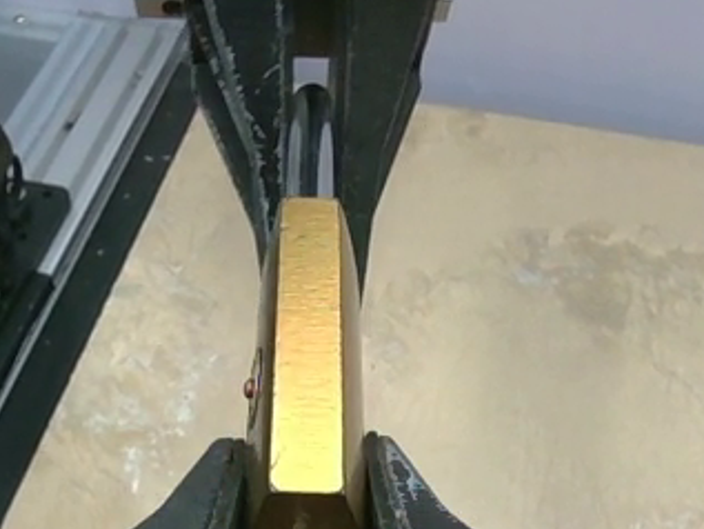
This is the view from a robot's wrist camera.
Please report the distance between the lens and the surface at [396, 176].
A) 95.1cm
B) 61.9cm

B

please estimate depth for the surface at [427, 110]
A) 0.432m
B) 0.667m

B

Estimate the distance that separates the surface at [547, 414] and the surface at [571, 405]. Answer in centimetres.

1.6cm

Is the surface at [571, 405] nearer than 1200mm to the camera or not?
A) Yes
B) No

A

